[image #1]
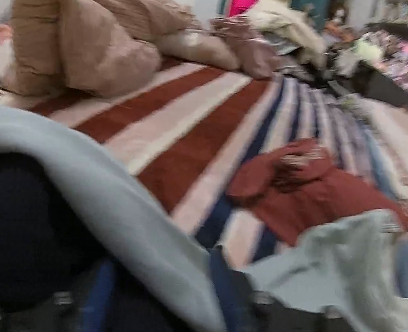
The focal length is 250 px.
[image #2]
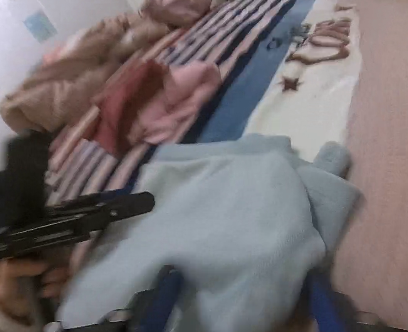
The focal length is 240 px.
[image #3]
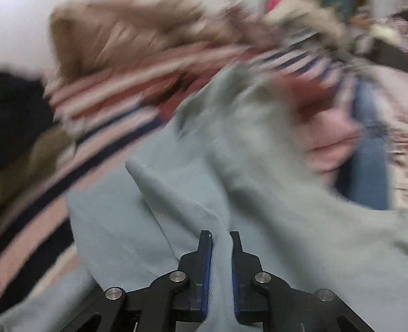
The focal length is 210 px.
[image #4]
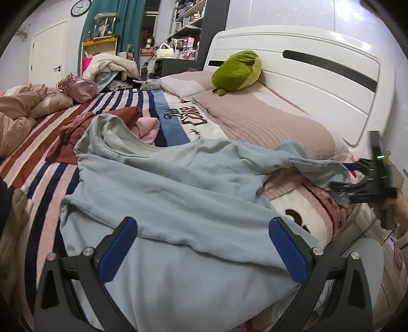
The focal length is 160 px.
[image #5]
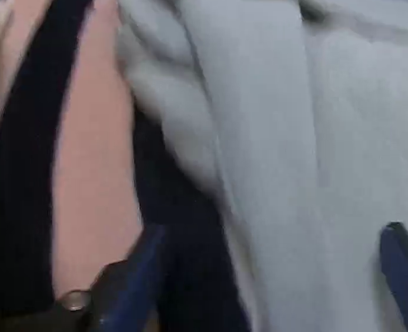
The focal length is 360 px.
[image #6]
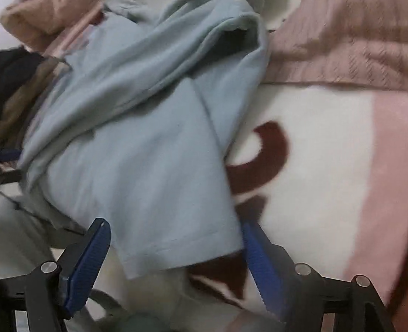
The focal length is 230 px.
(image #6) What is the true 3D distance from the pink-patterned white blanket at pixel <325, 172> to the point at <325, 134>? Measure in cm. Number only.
2.3
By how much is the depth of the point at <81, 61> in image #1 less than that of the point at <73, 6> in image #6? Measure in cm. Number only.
23.3
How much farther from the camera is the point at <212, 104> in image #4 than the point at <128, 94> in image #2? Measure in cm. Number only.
26.5
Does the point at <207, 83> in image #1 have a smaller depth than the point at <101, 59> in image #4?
yep
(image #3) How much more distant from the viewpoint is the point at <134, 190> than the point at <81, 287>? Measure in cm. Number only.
6.0
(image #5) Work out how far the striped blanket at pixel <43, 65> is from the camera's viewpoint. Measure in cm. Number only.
18.1
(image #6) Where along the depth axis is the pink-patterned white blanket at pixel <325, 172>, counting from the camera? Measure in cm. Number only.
10.8
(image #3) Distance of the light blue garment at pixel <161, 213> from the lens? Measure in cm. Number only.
14.1
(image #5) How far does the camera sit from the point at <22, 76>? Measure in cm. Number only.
17.4
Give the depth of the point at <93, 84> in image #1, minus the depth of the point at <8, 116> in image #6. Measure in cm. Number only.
11.3
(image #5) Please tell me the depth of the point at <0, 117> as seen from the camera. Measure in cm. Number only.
15.7
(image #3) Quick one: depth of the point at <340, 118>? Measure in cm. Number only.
22.3
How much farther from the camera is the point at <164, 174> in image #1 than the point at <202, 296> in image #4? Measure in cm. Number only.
20.5
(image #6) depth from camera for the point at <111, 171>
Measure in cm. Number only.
16.0
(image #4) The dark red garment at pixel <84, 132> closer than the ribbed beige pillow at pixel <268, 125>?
yep
